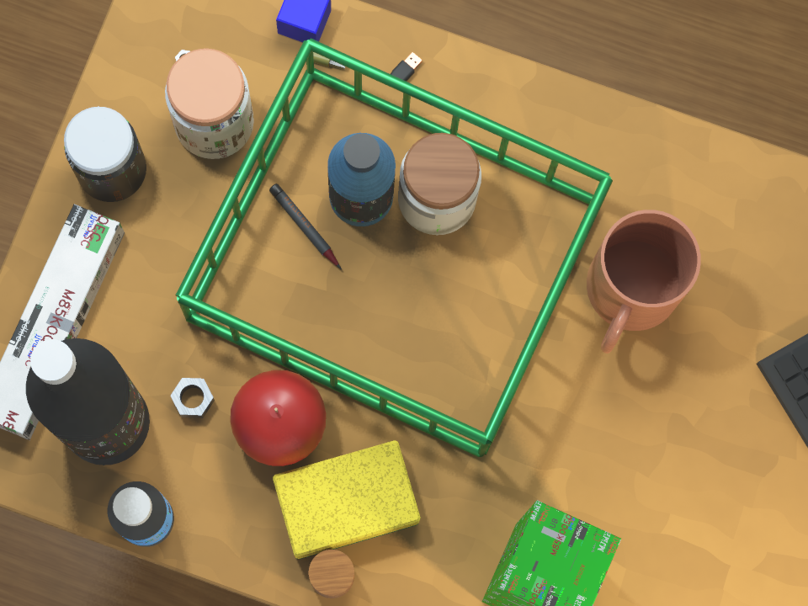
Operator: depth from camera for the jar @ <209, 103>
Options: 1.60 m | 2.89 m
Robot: 1.60 m
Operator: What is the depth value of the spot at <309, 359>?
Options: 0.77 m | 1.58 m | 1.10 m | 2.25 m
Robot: 1.58 m
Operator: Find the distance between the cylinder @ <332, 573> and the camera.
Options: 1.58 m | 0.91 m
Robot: 1.58 m
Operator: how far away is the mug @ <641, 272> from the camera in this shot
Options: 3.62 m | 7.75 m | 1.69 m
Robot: 1.69 m
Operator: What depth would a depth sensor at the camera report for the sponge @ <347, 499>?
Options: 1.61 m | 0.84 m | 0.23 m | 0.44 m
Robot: 1.61 m
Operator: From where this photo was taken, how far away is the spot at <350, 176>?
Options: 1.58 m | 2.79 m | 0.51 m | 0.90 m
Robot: 1.58 m
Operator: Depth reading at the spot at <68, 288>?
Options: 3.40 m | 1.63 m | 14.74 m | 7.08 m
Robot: 1.63 m
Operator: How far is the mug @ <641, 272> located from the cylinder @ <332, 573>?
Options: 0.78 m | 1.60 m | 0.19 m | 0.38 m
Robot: 0.38 m
